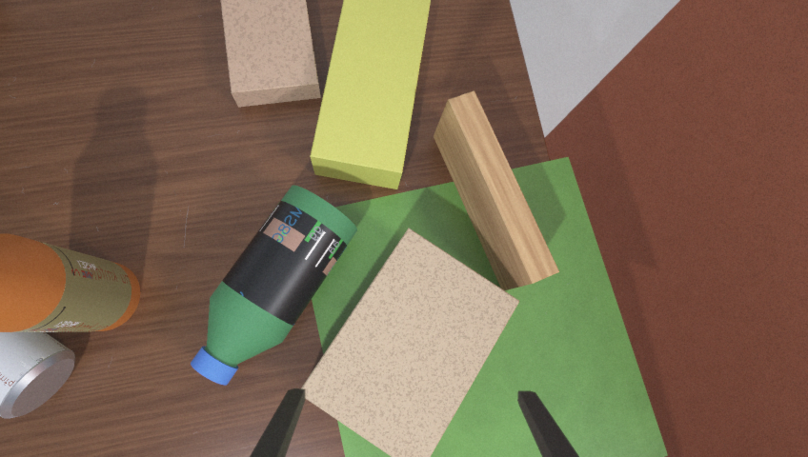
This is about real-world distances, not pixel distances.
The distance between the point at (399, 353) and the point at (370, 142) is 0.162 metres.
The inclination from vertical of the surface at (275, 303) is 60°.
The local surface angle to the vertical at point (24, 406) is 0°.
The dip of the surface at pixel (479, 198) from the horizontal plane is 90°.
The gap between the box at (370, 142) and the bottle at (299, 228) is 0.026 metres.
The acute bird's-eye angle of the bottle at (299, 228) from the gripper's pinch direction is 59°.
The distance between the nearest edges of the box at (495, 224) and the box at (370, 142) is 0.024 metres.
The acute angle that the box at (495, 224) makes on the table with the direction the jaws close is 67°.
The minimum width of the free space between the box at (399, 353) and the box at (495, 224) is 0.012 metres.
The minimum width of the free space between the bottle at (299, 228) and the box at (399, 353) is 0.031 metres.
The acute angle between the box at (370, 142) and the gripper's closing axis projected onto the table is 82°.
